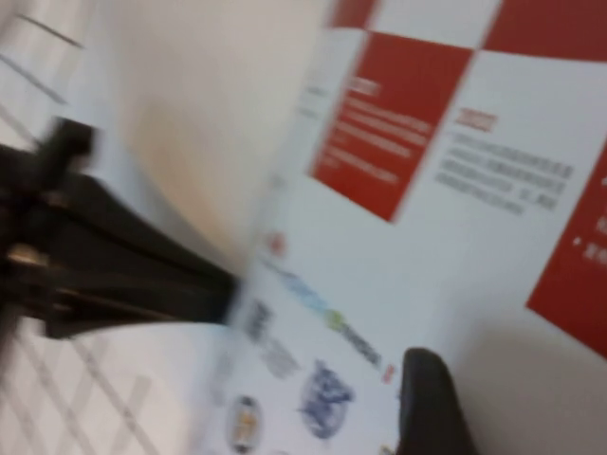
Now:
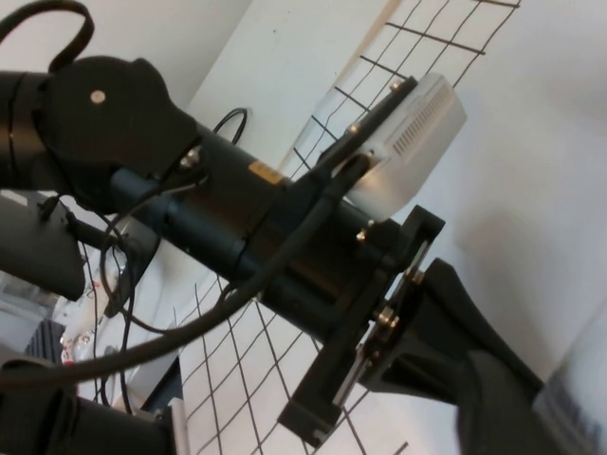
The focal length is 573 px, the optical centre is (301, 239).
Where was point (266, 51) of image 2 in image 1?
out of view
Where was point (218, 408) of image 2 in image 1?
out of view
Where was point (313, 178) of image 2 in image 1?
moved
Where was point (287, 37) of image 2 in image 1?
out of view
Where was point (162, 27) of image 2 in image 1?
out of view
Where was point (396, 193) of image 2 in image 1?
moved
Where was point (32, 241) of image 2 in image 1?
out of view
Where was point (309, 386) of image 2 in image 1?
moved
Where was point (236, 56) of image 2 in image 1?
out of view
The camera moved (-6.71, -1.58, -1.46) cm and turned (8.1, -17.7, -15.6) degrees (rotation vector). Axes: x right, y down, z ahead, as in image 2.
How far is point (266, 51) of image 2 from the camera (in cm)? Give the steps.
Same point in image 1: out of view, so can't triangulate
Estimated depth ~ 94.7 cm
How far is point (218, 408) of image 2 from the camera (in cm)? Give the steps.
Same point in image 1: out of view, so can't triangulate
Estimated depth ~ 51.9 cm
